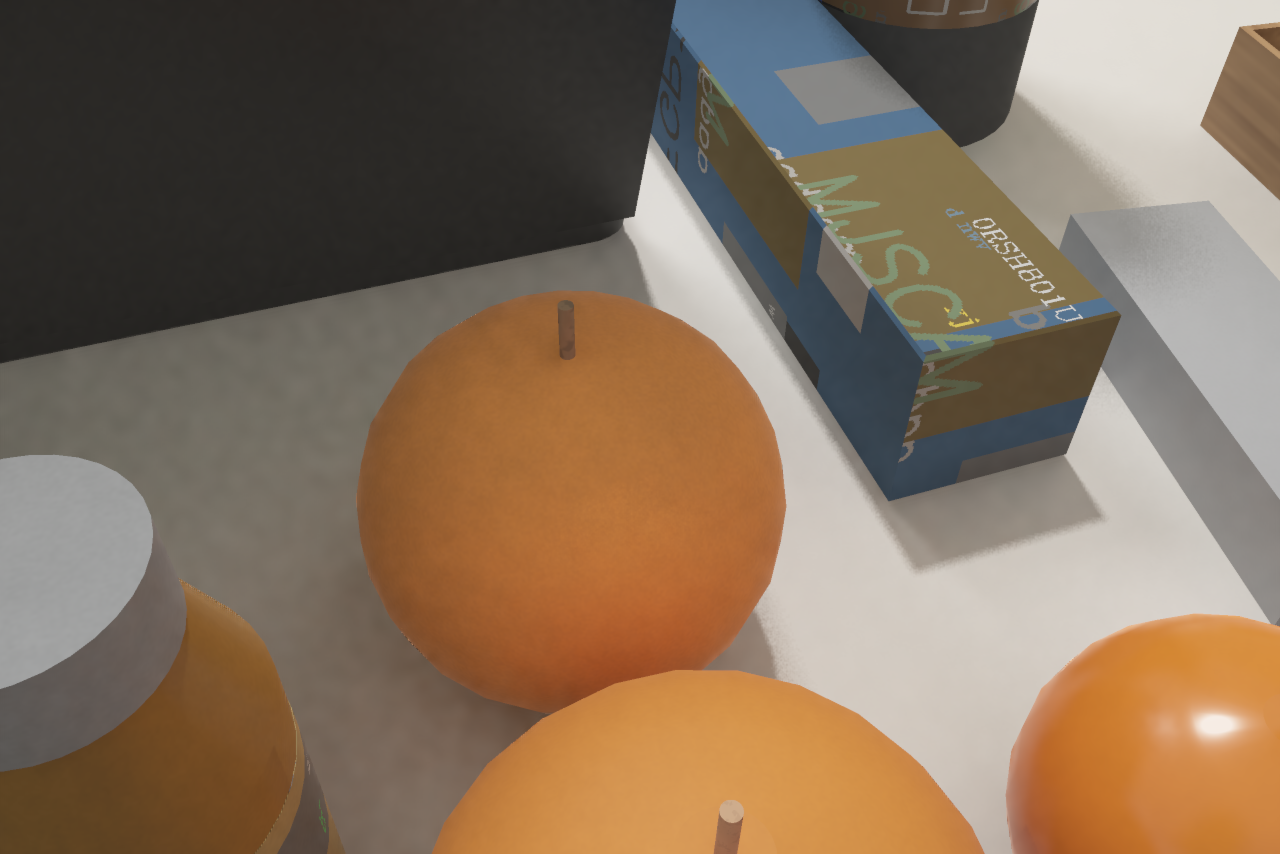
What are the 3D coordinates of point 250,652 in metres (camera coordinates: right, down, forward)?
(-0.046, 0.027, 0.140)

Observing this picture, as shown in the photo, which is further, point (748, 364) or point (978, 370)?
point (748, 364)

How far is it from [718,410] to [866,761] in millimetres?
66

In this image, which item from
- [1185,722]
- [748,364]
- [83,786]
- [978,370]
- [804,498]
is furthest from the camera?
[748,364]

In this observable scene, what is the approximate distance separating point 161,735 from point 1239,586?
212mm

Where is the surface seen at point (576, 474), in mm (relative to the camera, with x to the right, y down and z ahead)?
(-9, 7, 176)

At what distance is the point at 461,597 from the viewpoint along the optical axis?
18.0 centimetres

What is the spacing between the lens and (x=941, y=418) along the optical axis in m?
0.244

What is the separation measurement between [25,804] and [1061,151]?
0.330 m

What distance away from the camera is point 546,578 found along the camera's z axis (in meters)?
0.176

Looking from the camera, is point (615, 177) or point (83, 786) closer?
point (83, 786)

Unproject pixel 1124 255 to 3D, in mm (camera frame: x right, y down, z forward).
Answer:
(117, -41, 285)

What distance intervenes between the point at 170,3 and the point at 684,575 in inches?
5.42

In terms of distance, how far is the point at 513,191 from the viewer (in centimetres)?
29.2

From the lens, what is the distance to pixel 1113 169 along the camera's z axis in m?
0.353

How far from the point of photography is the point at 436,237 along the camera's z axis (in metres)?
0.299

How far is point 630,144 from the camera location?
291mm

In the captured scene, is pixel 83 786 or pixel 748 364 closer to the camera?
pixel 83 786

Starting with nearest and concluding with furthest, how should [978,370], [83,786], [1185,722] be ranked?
[83,786] < [1185,722] < [978,370]

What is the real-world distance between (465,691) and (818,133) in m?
0.155

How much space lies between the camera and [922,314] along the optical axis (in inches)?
9.36

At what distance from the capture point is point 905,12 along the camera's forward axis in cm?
32.6

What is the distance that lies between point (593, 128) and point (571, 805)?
18.6 cm
